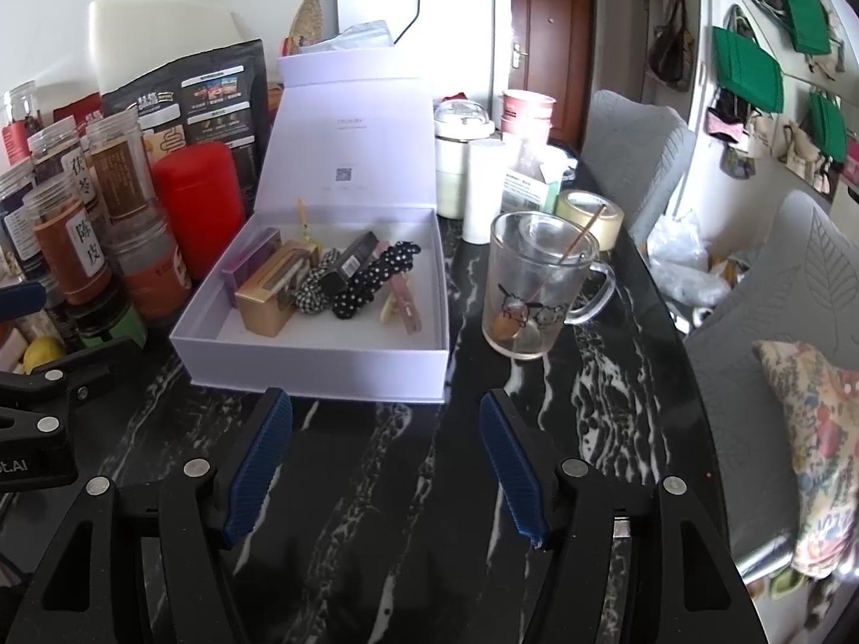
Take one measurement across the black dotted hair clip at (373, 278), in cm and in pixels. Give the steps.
True span ~ 10.0 cm
Edges: (333, 312), (416, 244)
Apparent span = sqrt((416 - 333)**2 + (312 - 244)**2) = 107 px
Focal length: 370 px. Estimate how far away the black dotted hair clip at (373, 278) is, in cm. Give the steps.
Depth = focal length * true span / apparent span = 370 * 10.0 / 107 = 34.6 cm
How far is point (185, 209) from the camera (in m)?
0.34
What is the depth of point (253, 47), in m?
0.38
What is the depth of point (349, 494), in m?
0.22
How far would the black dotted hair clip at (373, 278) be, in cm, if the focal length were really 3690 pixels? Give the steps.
Depth = focal length * true span / apparent span = 3690 * 10.0 / 107 = 344.9 cm
